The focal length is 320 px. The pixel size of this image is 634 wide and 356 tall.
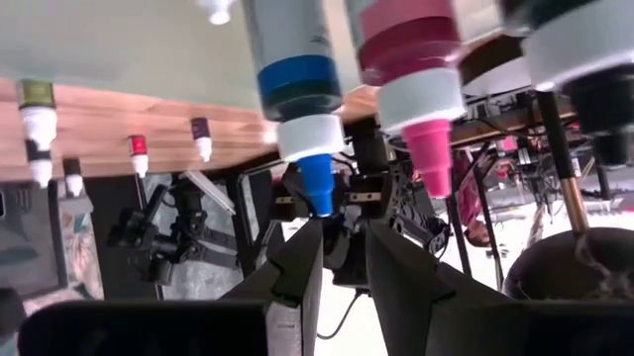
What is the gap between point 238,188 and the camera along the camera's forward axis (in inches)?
29.88

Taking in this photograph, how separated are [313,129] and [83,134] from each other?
0.326 meters

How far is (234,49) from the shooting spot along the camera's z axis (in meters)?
0.228

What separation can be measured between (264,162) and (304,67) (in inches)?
24.26

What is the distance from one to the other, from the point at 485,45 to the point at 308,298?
334 millimetres

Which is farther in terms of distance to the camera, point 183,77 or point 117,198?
point 117,198

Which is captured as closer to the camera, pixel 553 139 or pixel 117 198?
pixel 553 139

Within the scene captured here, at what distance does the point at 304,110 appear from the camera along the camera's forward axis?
12.4 centimetres

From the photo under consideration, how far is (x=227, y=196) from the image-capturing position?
0.760 metres

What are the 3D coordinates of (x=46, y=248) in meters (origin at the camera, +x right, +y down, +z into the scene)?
(-1.188, 0.295, 1.377)

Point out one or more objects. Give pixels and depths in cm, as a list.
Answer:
- blue-capped bottle [296,89]: 12.2 cm
- pink-capped bottle [416,73]: 9.7 cm

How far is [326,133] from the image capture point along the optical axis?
0.409 ft

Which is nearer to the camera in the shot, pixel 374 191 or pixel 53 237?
pixel 374 191

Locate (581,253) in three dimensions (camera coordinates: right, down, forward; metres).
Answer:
(0.261, 0.072, 0.315)

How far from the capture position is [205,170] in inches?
29.19

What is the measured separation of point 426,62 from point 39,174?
378 millimetres

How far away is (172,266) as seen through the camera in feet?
2.728

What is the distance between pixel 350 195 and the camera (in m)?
0.420
